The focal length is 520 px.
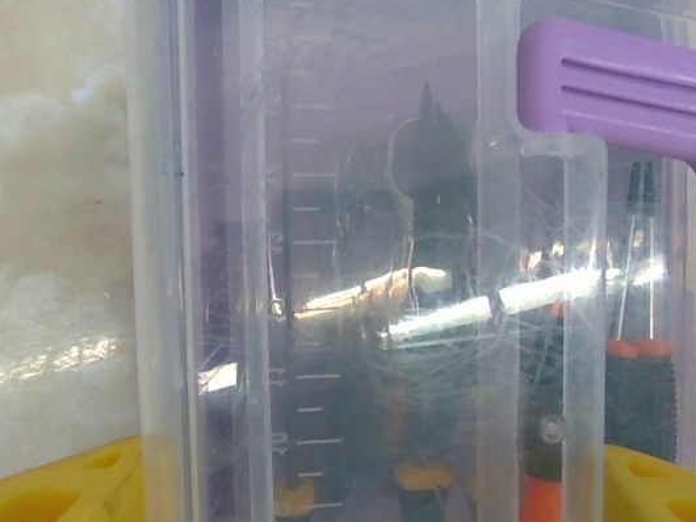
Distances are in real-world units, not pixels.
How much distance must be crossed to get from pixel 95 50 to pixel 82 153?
0.120 ft

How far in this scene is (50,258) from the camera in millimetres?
185

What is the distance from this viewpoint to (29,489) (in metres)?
0.072

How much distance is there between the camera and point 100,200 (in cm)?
18.9

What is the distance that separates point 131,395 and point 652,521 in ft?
0.569

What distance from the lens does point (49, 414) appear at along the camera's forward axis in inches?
7.26

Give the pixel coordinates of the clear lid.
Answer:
[349,225]

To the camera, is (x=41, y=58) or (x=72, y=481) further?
(x=41, y=58)

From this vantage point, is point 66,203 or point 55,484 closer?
point 55,484

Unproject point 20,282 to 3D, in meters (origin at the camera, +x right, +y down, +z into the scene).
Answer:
(-0.114, 0.007, 0.182)

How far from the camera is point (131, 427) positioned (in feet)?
0.628

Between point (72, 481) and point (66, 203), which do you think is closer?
point (72, 481)

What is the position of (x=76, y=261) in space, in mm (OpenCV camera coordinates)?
(-97, 0, 187)

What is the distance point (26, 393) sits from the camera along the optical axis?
183 mm

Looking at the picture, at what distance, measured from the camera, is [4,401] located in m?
0.181

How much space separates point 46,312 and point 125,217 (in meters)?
0.043

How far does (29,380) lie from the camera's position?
0.183 metres

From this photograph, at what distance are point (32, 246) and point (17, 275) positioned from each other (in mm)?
11
